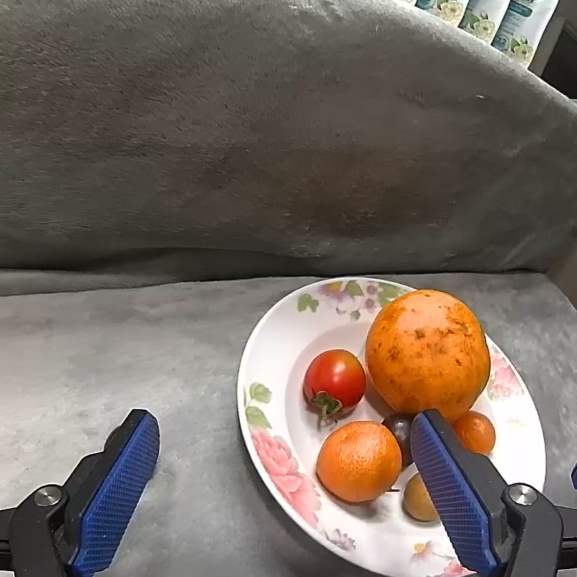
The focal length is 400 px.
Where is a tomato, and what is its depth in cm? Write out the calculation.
Position in the image: (334, 379)
Endpoints: (305, 398), (363, 369)
Span in pixels = sqrt((363 - 305)^2 + (398 - 369)^2) = 65 px
Real span ≈ 3.3 cm
Distance = focal length * real span / span in pixels = 400 * 3.3 / 65 = 20.3 cm
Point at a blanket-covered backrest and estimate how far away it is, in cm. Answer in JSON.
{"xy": [183, 104], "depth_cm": 15.9}
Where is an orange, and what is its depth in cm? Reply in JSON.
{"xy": [359, 458], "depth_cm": 15.5}
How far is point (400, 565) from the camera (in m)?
0.13
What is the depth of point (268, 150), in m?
0.19
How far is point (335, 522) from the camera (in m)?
0.14
